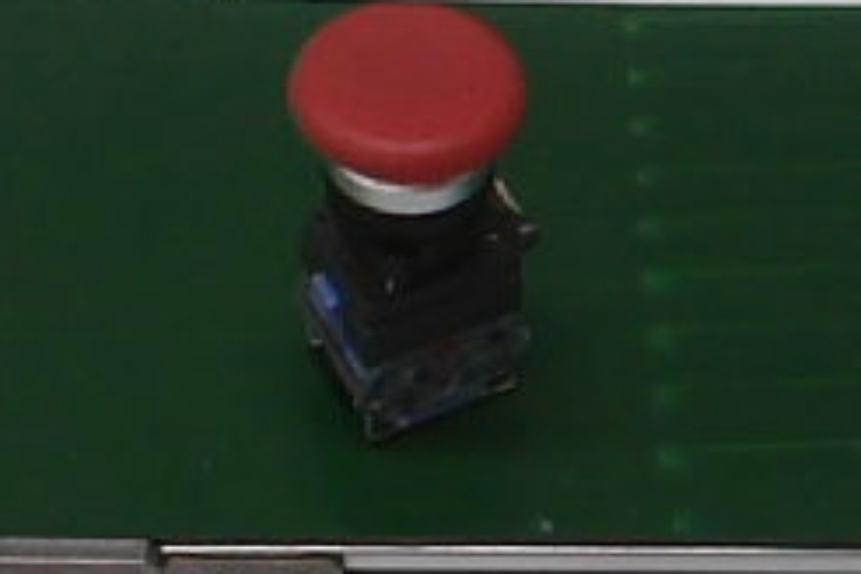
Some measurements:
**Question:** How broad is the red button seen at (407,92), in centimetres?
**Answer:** That'd be about 3.9 centimetres.

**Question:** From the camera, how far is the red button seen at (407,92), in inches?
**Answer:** About 11.1 inches.

